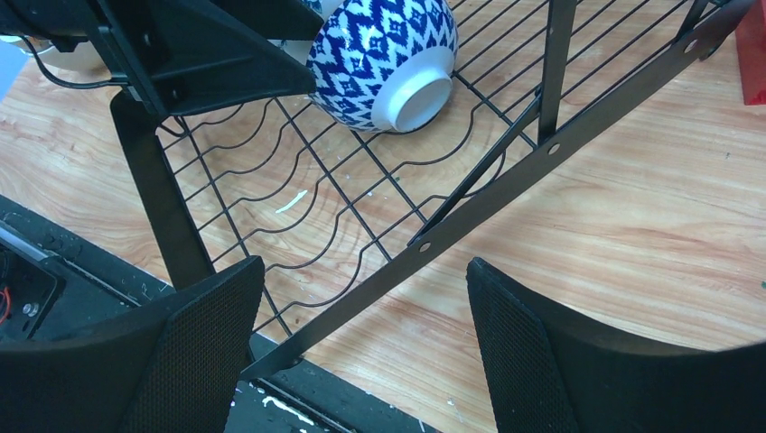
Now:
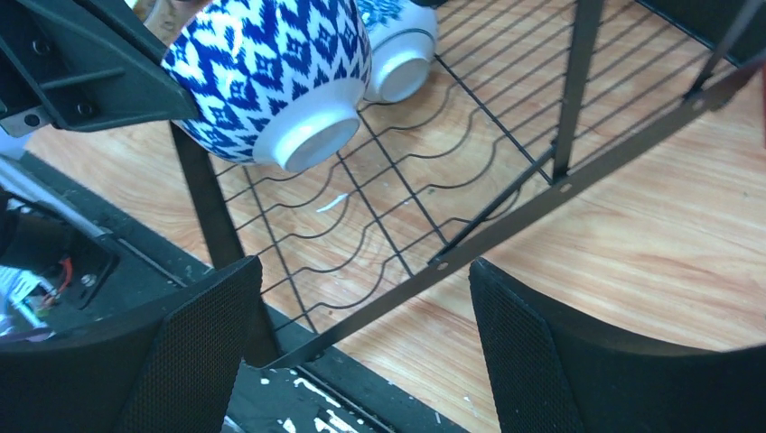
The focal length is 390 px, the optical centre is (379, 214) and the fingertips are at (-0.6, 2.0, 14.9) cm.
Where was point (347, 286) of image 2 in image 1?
[313, 290]
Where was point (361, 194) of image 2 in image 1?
[331, 179]
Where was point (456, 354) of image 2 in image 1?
[435, 354]
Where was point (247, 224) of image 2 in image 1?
[207, 224]
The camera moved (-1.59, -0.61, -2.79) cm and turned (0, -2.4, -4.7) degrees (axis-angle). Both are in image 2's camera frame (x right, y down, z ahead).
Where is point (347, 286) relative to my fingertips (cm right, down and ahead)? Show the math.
Match in image 1: (313, 290)
Lens distortion: small
Without the rotation = (313, 290) rotated by (0, 2.4, 4.7) degrees = (324, 285)
Disparity in x = 324 - 347 = -23 px
Pixels from centre = 324 - 379 = -55 px
Depth = (focal length * move right - pixels from centre * move ahead) / disparity = (390 * (-1.59) - (-55) * (-2.79)) / (-23) = (-620.1 - 153.45) / (-23) = -773.55 / (-23) = 33.6 cm
Right of the camera = (x - centre x) * depth / focal length = (347 - 379) * 33.6 / 390 = -2.8 cm
Down from the camera = (y - centre y) * depth / focal length = (286 - 214) * 33.6 / 390 = 6.2 cm
Offset = (right, down, depth) - fingertips = (-2.8, 6.2, 33.6) - (-0.6, 2.0, 14.9) = (-2.2, 4.2, 18.7) cm
Between the fingers? no
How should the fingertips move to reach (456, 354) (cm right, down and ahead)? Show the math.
Match in image 1: (435, 354)
Lens distortion: small
Without the rotation = (435, 354) rotated by (0, 2.4, 4.7) degrees = (440, 360)
Disparity in x = 440 - 456 = -16 px
Pixels from centre = 440 - 379 = 61 px
Depth = (focal length * move right - pixels from centre * move ahead) / disparity = (390 * (-1.59) - 61 * (-2.79)) / (-16) = (-620.1 - (-170.19)) / (-16) = -449.91 / (-16) = 28.1 cm
Right of the camera = (x - centre x) * depth / focal length = (456 - 379) * 28.1 / 390 = 5.5 cm
Down from the camera = (y - centre y) * depth / focal length = (354 - 214) * 28.1 / 390 = 10.1 cm
Offset = (right, down, depth) - fingertips = (5.5, 10.1, 28.1) - (-0.6, 2.0, 14.9) = (6.1, 8.1, 13.2) cm
Between the fingers? no
